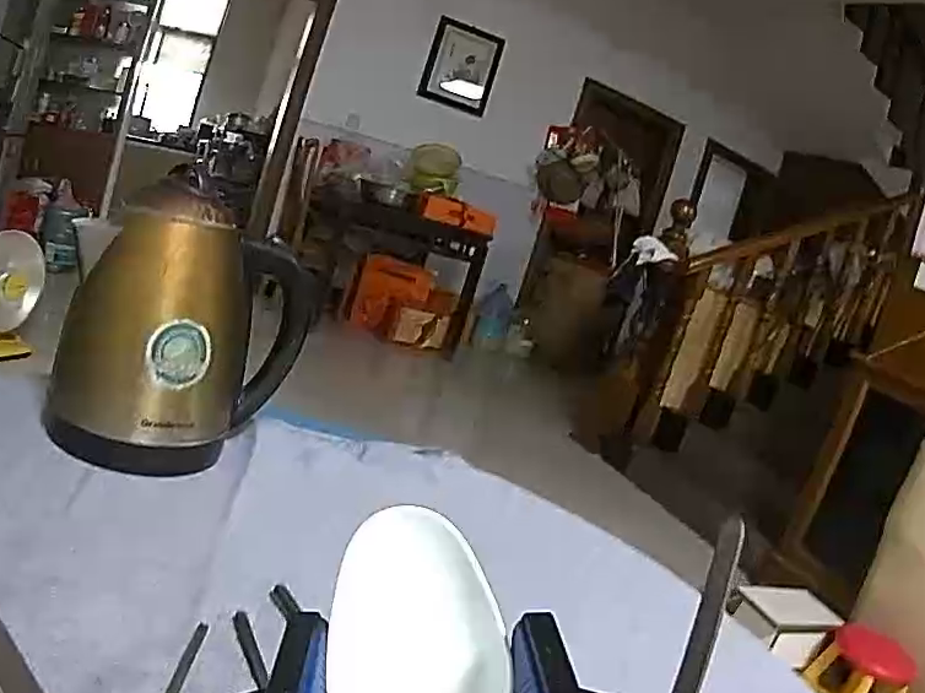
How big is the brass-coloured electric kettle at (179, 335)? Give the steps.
True size: about 21.3 cm
Endpoints: (103, 465), (241, 232)
Apparent size = sqrt((241 - 103)^2 + (465 - 232)^2) = 271 px
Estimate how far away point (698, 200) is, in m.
5.45
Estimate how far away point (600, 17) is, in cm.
458.7
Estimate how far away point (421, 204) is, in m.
4.13
